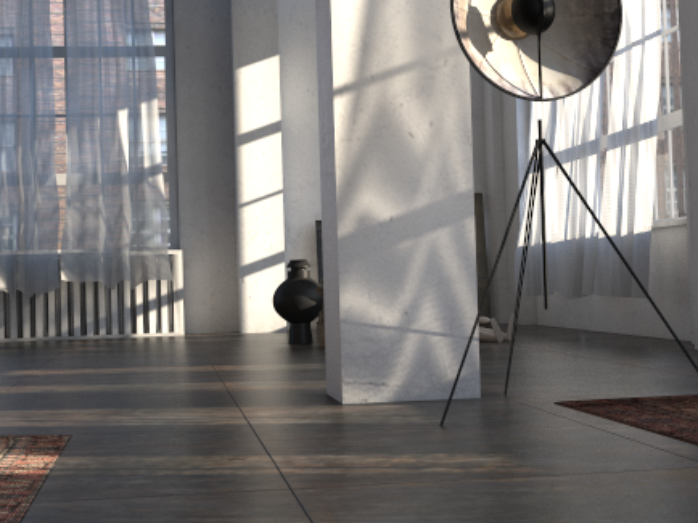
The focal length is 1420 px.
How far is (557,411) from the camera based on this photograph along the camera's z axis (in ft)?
17.5

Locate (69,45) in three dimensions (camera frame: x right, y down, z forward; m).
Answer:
(-2.81, -2.17, 14.29)

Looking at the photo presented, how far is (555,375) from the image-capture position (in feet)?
23.4

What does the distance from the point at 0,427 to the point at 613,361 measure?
3.92m

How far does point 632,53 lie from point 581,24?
16.5 feet

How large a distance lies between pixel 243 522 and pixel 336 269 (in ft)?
9.65

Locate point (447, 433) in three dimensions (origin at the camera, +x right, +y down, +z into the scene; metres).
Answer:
(0.33, 0.56, 4.69)

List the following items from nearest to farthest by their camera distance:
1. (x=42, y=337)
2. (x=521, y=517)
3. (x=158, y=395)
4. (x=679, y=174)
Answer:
(x=521, y=517), (x=158, y=395), (x=679, y=174), (x=42, y=337)

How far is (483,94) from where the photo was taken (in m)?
15.1

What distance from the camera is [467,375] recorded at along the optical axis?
6.00 meters

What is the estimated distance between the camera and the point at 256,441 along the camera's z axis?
4638mm

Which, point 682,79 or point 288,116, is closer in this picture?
point 682,79

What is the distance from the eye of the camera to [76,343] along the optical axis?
1314 centimetres

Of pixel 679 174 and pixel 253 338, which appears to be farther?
pixel 253 338

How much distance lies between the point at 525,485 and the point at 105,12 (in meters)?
11.7

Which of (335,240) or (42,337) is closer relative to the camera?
(335,240)

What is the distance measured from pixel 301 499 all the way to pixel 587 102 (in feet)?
29.0

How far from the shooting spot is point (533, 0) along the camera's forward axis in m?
5.46

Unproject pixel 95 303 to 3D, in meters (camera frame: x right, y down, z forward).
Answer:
(-2.53, 0.42, 14.28)

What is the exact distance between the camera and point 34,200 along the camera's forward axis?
559 inches

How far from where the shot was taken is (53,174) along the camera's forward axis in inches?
559

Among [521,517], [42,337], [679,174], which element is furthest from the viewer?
[42,337]

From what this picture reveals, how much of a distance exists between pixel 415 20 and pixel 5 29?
9.18m
